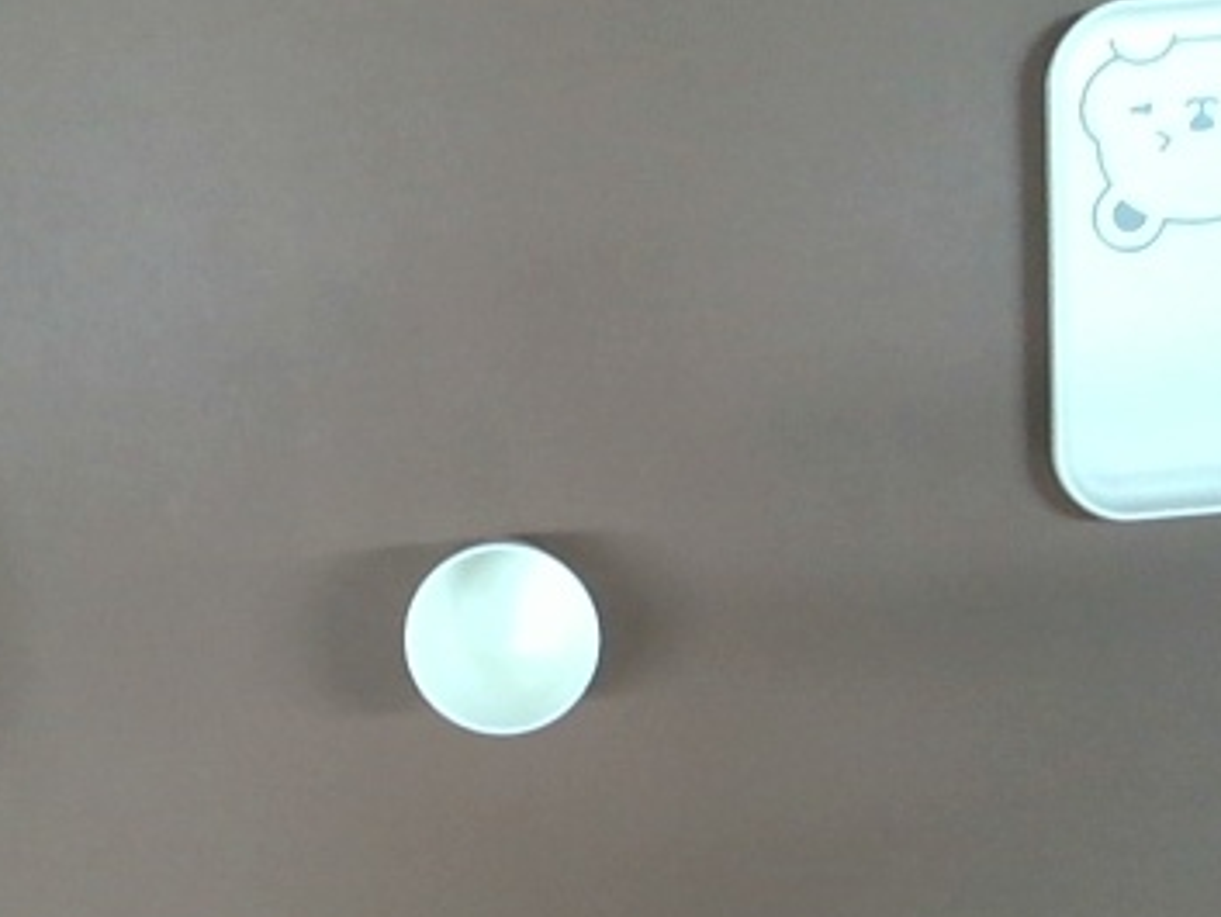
[INFO] the cup at [499, 624] width estimate: 0.08 metres.
